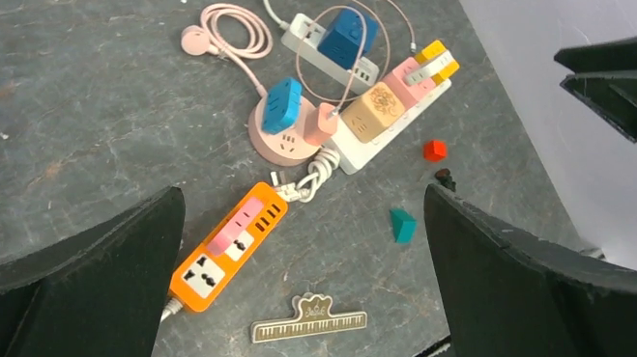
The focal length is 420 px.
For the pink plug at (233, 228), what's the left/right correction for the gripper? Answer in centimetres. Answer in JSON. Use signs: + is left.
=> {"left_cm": 7.6}
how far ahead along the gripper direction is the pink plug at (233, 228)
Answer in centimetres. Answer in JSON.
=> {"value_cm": 13.1}
